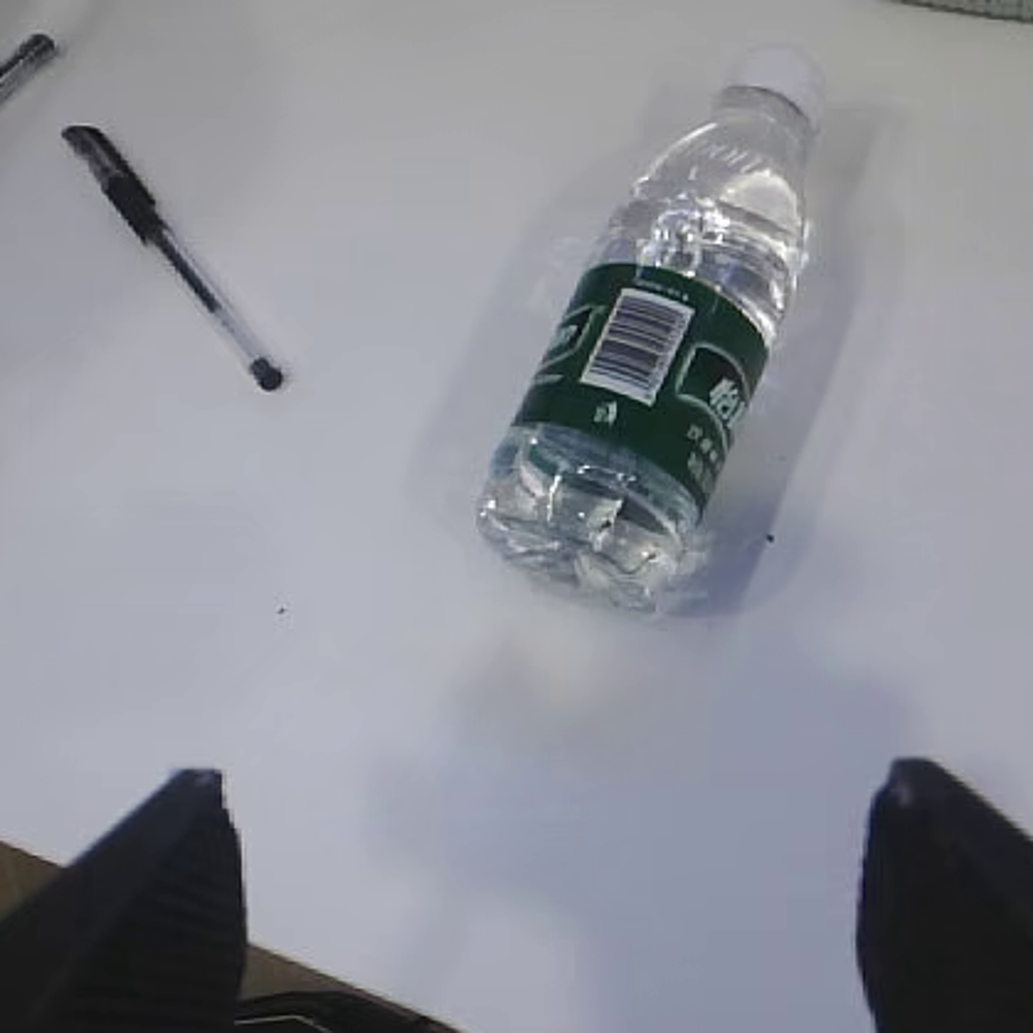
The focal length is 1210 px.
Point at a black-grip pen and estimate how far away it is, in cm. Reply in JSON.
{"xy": [124, 191], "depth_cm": 45.3}
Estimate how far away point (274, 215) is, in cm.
44.6
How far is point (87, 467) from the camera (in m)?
0.419
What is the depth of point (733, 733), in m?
0.341
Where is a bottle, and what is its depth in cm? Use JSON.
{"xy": [607, 462], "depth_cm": 31.8}
